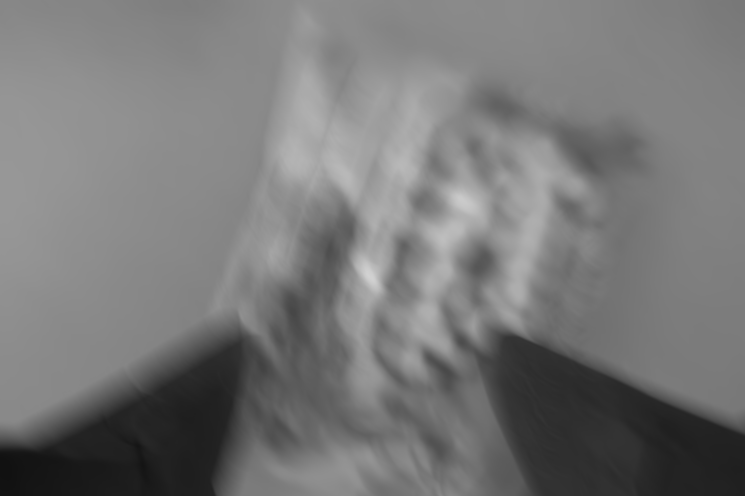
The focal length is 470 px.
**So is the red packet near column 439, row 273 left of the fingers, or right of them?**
Going by the photo, right.

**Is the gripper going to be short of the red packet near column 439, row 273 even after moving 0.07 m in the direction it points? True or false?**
false

